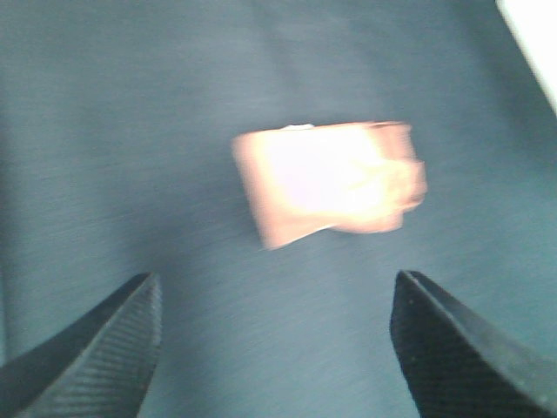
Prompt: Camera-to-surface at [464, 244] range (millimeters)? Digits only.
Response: 479

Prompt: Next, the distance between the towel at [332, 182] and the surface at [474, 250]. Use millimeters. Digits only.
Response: 179

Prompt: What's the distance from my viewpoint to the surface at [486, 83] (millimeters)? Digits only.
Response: 528

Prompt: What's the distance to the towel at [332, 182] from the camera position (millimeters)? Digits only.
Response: 455

